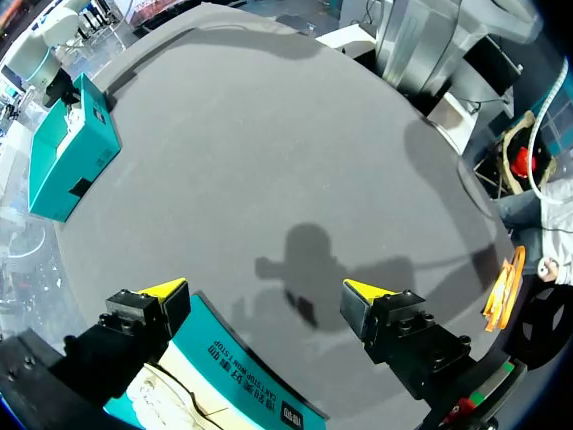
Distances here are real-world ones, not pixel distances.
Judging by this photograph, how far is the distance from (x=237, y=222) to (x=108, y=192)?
341mm

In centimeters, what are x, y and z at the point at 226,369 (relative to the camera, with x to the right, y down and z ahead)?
(-7.7, 20.8, 22.0)

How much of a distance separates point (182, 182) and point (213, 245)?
0.453 ft

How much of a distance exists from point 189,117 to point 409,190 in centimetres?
48.3

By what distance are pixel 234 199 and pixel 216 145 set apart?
12.0 cm

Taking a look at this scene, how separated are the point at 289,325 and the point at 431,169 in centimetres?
41.1

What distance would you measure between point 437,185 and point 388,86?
0.875 feet

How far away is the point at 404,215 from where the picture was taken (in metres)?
0.35

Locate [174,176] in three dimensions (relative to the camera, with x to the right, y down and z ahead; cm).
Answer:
(-21.9, -7.5, 36.9)

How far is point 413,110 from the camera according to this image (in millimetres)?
395

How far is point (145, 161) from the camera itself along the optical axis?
37.9 centimetres

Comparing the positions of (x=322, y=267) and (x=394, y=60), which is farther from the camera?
(x=394, y=60)

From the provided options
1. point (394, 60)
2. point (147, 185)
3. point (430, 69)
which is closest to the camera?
point (147, 185)

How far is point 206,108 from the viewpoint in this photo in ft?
1.32

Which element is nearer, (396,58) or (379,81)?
(379,81)

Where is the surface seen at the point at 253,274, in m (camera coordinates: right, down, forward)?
(-0.053, 0.097, 0.332)

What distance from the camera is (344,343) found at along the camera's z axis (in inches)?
12.02

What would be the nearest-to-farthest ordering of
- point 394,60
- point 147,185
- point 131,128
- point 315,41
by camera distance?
1. point 147,185
2. point 131,128
3. point 315,41
4. point 394,60

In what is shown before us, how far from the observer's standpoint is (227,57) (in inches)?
17.26

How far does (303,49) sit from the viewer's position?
0.44 m

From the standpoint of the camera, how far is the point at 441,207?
13.72 inches

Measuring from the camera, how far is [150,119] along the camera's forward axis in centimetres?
40.3

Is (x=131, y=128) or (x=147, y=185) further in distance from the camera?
(x=131, y=128)
